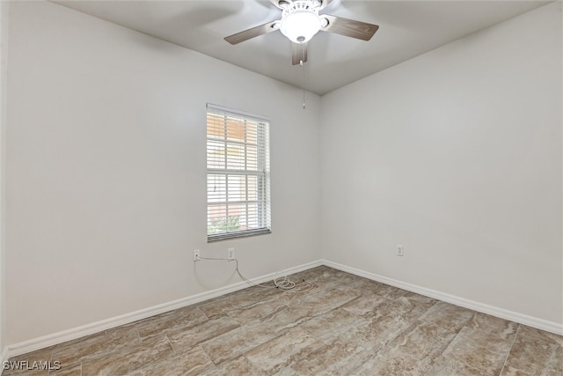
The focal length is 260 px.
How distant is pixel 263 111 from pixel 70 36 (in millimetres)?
1877

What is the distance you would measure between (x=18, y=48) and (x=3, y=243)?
1.36m

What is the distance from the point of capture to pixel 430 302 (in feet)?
8.54

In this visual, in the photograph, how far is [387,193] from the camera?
3121 millimetres

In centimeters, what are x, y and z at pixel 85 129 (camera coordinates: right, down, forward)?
(-157, -47, 208)

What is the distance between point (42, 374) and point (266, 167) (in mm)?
2568

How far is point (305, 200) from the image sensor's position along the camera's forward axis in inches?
146

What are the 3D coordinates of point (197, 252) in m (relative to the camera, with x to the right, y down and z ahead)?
(-0.87, 0.66, 2.67)

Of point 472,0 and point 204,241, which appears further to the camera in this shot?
point 204,241

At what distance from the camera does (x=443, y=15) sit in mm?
2152

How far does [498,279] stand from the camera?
230cm

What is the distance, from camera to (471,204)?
245 cm

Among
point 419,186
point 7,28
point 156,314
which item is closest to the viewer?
point 7,28

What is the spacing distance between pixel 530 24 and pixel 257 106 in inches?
102

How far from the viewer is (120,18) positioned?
7.06 ft

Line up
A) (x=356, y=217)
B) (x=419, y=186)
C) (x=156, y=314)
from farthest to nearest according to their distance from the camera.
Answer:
(x=356, y=217)
(x=419, y=186)
(x=156, y=314)

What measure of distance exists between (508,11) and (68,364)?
4.21 metres

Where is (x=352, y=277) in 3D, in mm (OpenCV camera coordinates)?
(914, 1159, 3340)

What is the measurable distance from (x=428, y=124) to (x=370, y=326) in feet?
6.85

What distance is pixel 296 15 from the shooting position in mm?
1722

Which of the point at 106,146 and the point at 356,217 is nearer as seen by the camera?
the point at 106,146

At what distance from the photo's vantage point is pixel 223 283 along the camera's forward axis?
284 centimetres

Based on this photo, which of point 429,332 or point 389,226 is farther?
point 389,226
